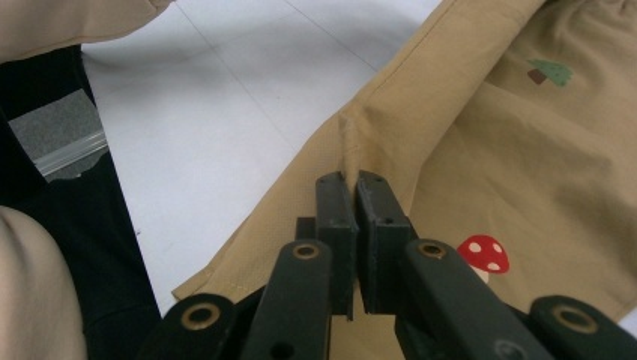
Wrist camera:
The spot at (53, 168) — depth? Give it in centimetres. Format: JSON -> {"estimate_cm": 109.5}
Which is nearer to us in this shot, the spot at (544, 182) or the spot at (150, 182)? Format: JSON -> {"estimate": "spot at (544, 182)"}
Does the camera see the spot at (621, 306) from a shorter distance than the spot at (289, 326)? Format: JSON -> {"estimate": false}
